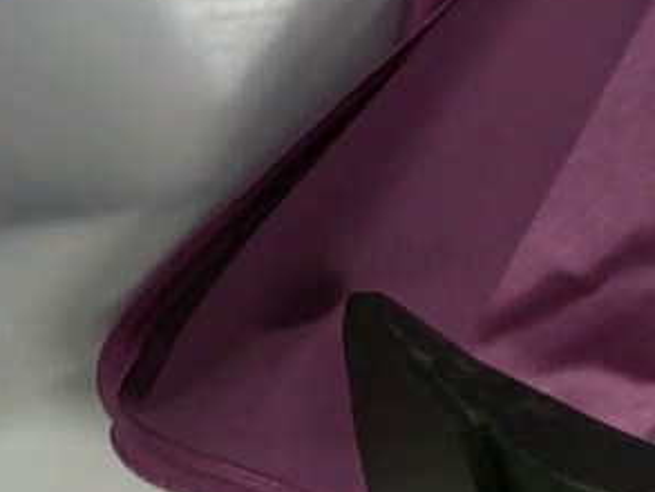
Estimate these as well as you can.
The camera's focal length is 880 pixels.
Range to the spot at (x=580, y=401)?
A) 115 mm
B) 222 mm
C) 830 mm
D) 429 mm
B
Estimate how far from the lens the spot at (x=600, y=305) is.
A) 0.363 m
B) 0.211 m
B
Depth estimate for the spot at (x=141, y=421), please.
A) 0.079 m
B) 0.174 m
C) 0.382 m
B
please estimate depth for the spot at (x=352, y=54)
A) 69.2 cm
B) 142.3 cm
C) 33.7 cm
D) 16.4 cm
D
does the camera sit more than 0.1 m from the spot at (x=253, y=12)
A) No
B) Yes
B
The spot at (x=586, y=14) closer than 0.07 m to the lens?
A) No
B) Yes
A
